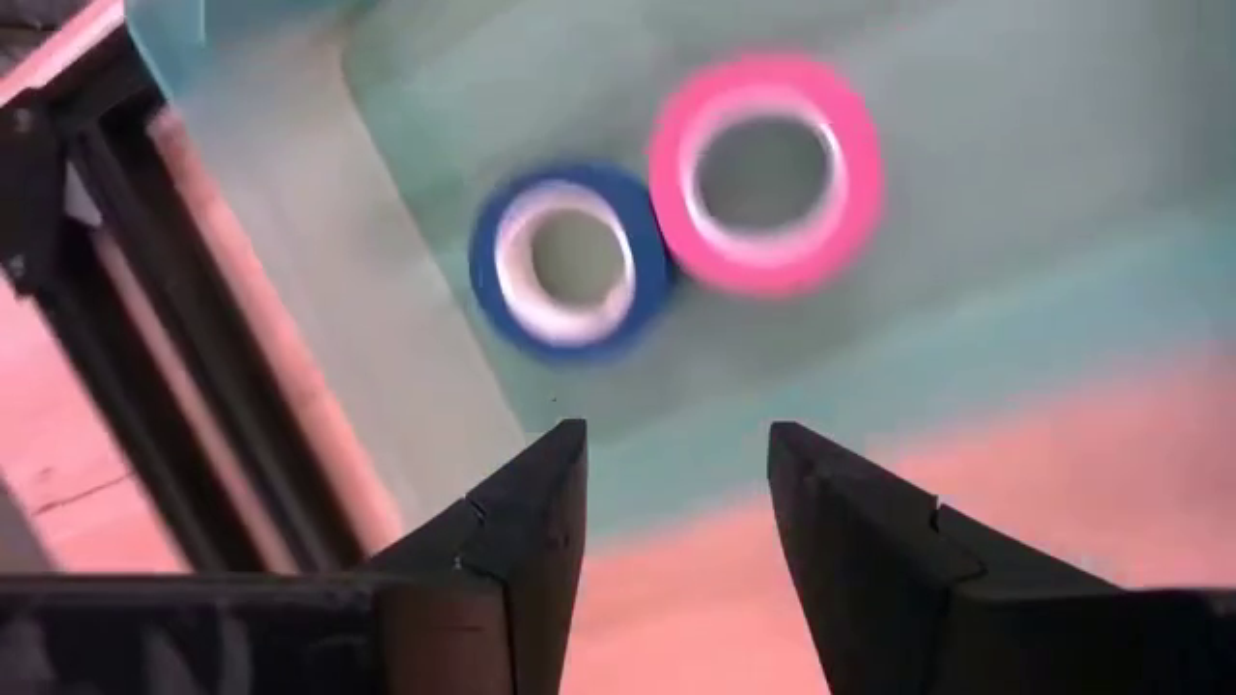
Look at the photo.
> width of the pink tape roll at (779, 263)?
6.1 cm
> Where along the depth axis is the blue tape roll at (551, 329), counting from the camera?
19.4 cm
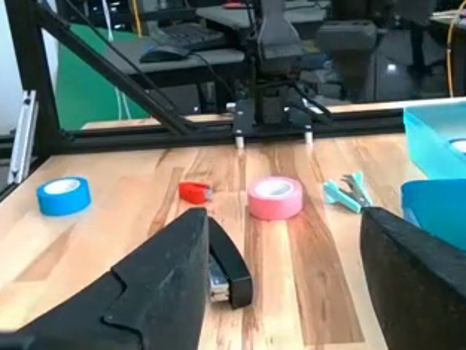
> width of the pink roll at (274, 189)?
5.8 cm
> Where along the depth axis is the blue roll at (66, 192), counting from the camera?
56.2 cm
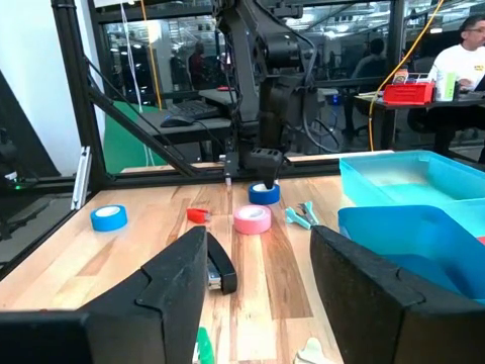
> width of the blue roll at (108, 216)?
5.9 cm
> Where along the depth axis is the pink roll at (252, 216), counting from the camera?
54.7 cm
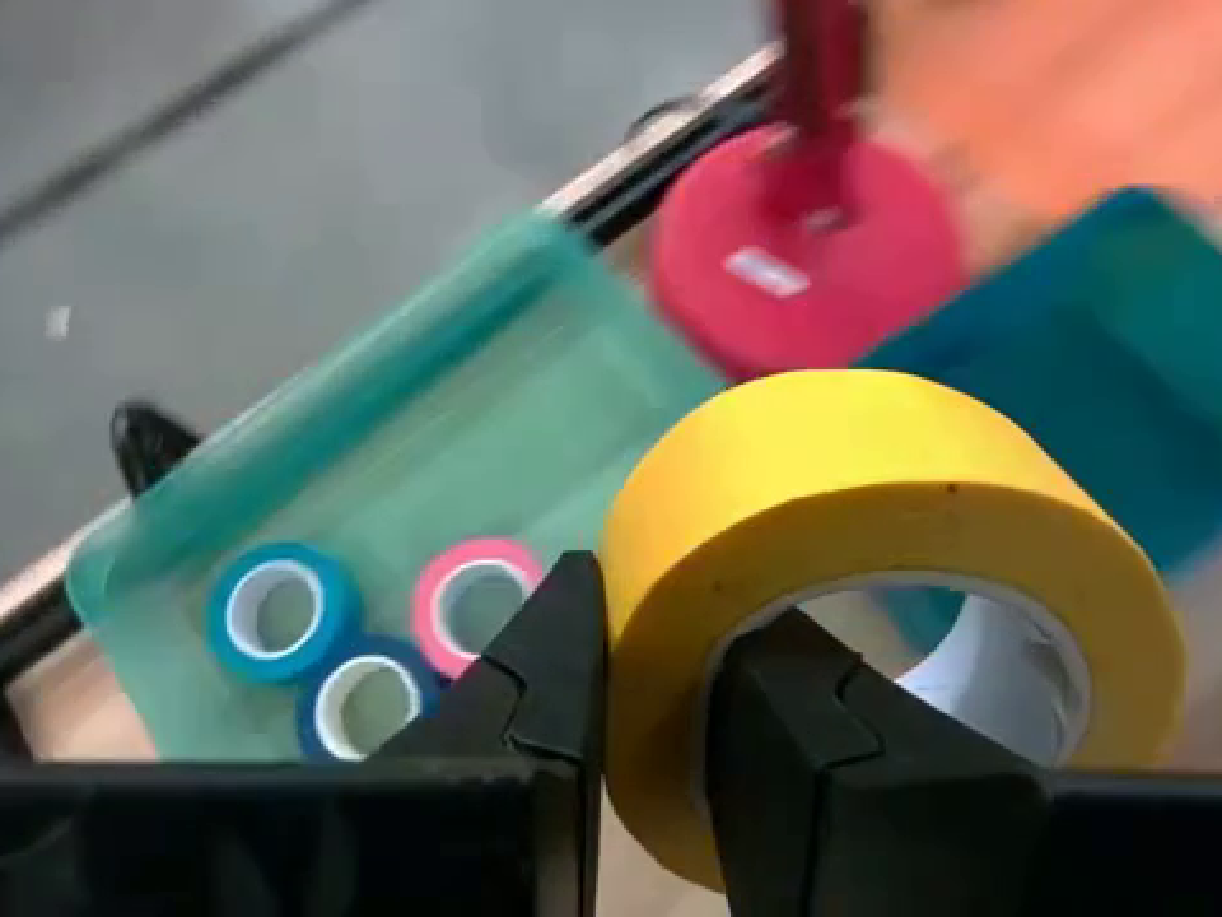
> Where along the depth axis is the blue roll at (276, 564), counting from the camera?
36.5 cm
